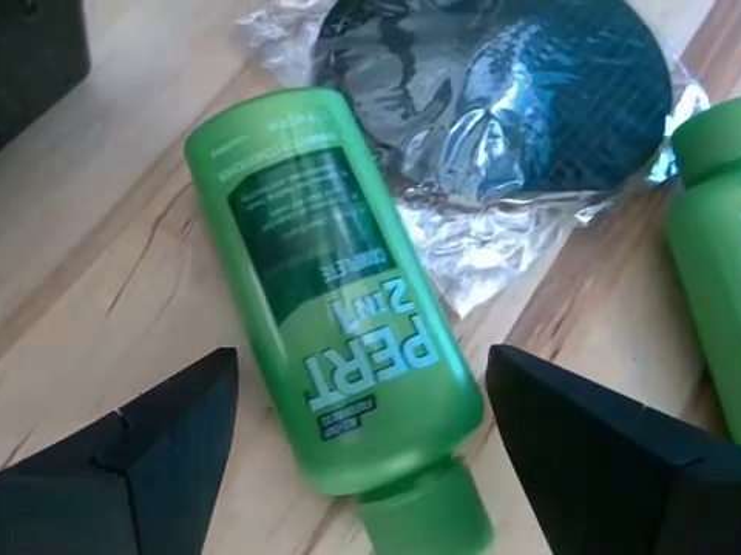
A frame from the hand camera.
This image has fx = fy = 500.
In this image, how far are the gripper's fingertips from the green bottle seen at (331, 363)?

21mm

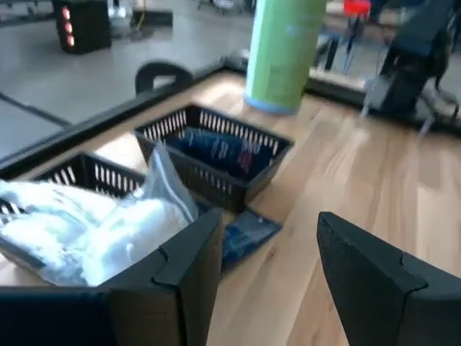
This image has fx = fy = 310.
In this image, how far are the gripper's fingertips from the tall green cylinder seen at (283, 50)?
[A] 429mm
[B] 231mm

A

